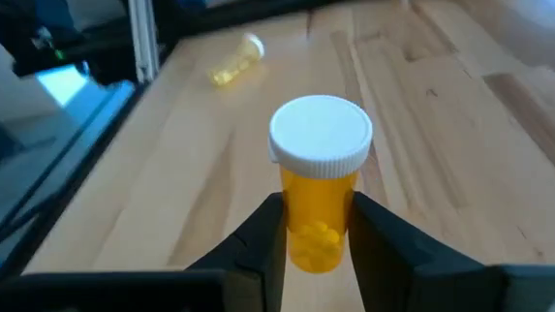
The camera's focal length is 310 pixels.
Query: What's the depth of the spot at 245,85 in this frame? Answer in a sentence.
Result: In this image, the depth of the spot at 245,85 is roughly 0.305 m.
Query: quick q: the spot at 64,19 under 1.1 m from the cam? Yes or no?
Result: yes
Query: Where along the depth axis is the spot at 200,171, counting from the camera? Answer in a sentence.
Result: The distance between the camera and the spot at 200,171 comes out to 0.228 m.
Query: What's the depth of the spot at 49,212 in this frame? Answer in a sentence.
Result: From the viewpoint of this photo, the spot at 49,212 is 0.237 m away.
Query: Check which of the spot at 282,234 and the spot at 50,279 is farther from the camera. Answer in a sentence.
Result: Between the spot at 282,234 and the spot at 50,279, the greater distance from the camera belongs to the spot at 282,234.
